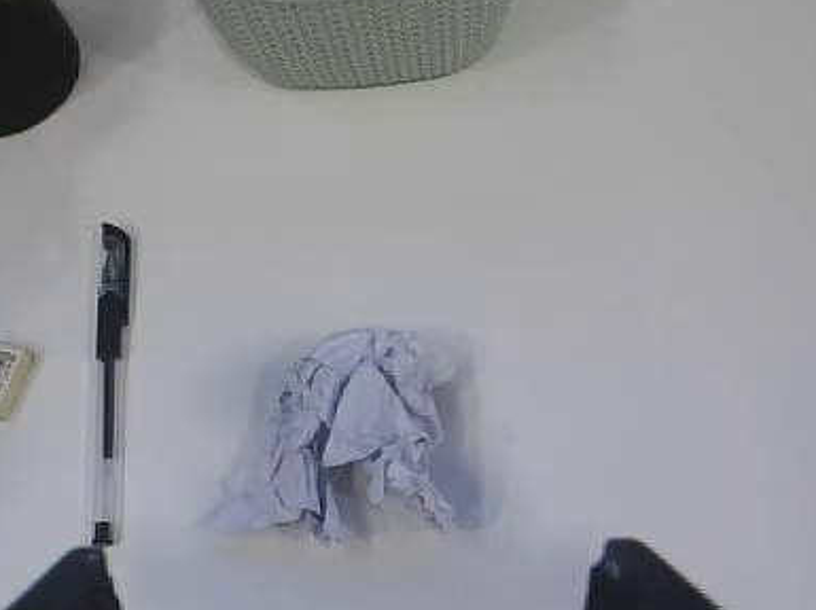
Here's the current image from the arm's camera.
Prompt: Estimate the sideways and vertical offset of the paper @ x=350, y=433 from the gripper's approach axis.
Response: It's 1 cm to the right and 11 cm down.

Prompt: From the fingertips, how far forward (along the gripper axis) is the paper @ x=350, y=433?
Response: 24 cm from the fingertips.

